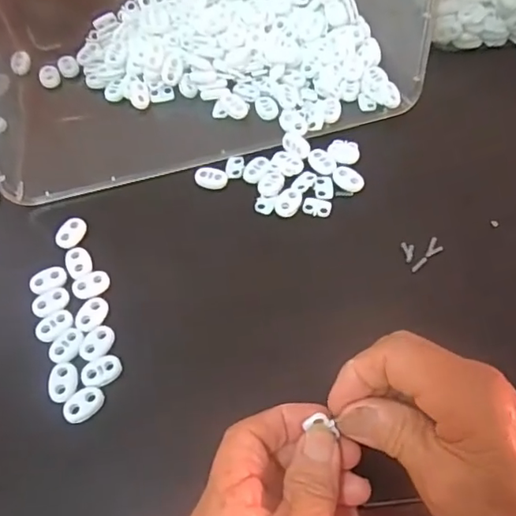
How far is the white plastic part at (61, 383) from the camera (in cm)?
30.4
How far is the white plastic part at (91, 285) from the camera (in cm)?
33.4
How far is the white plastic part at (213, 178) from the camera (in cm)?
37.6
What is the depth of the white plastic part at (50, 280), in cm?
33.6
